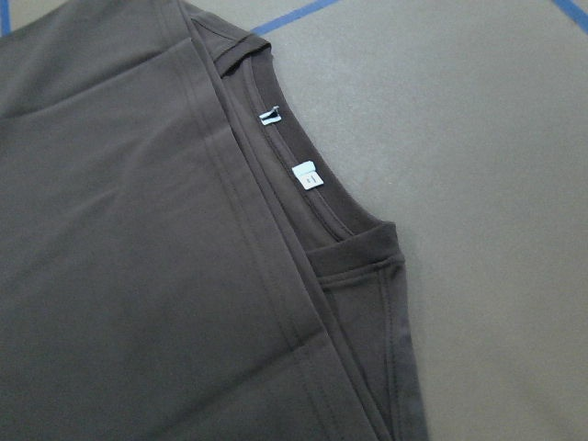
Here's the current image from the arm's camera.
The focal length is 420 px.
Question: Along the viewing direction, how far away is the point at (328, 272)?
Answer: The camera is separated from the point at (328, 272) by 23.2 centimetres.

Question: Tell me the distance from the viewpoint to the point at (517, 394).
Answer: Measured from the camera, the point at (517, 394) is 19.1 centimetres away.

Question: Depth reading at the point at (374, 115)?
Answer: The distance between the camera and the point at (374, 115) comes out to 27.1 centimetres.

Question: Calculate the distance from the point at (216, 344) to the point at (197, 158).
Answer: distance from the point at (216, 344) to the point at (197, 158) is roughly 12.3 centimetres

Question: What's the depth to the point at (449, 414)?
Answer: The point at (449, 414) appears at a camera distance of 19.2 centimetres.

